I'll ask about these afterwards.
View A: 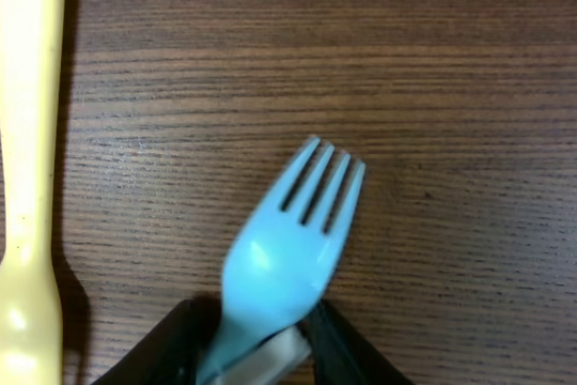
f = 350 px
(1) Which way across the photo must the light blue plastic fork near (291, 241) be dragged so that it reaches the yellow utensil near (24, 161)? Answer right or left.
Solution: left
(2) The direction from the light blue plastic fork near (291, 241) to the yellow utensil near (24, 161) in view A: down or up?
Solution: up
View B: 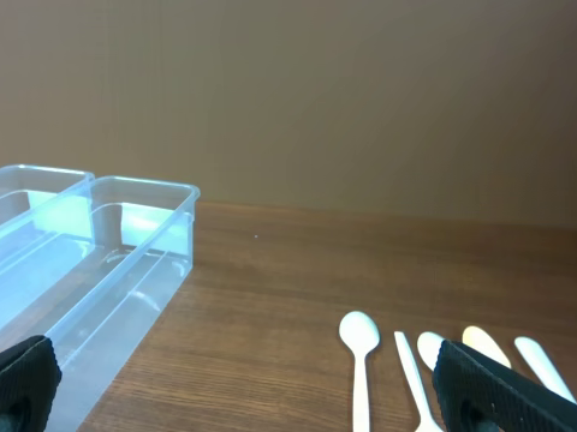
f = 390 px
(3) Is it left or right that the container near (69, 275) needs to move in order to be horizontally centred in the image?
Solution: right
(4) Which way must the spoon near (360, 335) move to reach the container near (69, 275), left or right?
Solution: left
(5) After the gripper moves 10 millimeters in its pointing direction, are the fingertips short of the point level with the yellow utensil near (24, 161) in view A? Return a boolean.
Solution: true
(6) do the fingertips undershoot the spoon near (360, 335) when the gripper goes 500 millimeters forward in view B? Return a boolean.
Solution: false
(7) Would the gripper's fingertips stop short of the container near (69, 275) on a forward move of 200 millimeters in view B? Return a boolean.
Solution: true
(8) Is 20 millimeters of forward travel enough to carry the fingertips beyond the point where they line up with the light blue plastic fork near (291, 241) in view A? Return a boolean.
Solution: true
